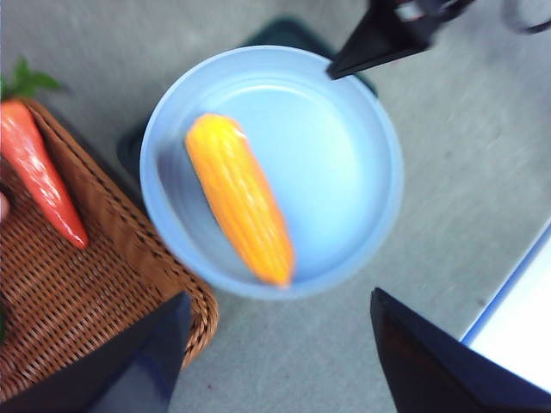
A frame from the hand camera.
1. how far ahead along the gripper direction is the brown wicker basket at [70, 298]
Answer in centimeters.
The brown wicker basket at [70, 298]: 20.9 cm.
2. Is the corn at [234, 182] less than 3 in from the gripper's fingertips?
Nope
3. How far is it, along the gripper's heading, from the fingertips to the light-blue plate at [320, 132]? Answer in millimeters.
Approximately 255 mm.
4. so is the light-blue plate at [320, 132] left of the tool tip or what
Nope
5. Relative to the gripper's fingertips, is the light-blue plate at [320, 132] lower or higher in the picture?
The light-blue plate at [320, 132] is higher in the picture.
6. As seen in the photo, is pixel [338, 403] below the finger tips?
Yep.
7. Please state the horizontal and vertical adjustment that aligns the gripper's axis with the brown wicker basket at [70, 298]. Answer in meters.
It's 0.199 m to the left and 0.139 m down in the gripper's frame.
